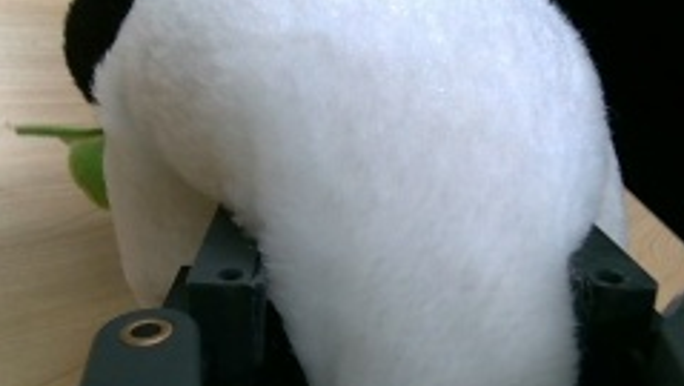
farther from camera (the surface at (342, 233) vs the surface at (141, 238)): surface at (141, 238)
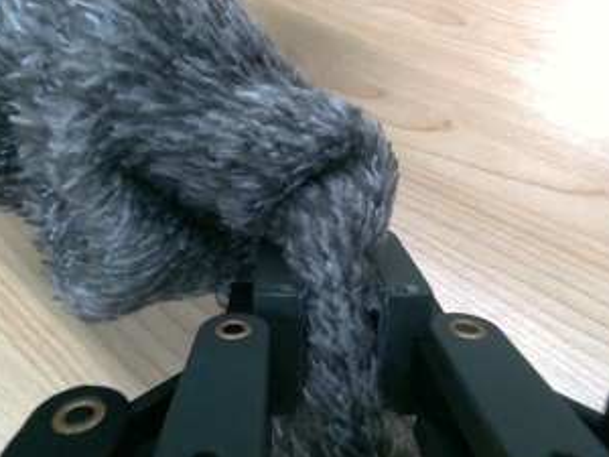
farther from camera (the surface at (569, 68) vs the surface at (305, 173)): surface at (569, 68)
